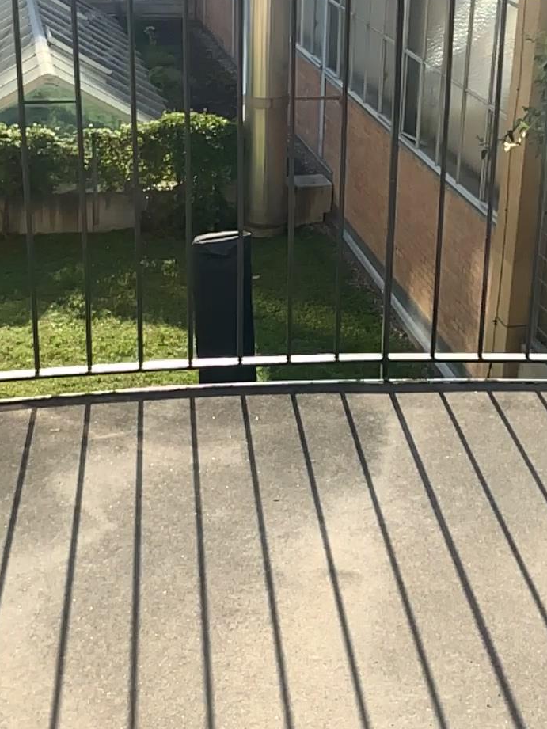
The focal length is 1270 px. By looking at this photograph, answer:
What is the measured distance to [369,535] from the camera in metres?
2.64

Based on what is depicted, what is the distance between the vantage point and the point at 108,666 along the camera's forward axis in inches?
88.6

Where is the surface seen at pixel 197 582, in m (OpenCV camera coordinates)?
(-0.14, 0.42, 2.48)

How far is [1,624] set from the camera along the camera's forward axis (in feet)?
7.69

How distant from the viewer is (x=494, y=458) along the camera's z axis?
9.65 feet

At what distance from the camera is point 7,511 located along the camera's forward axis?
2.69 meters

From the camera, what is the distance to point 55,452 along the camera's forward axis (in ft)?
9.59

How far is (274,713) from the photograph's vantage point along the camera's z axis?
214cm

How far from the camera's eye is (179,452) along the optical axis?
2.95 metres

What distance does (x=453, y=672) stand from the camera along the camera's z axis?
224cm
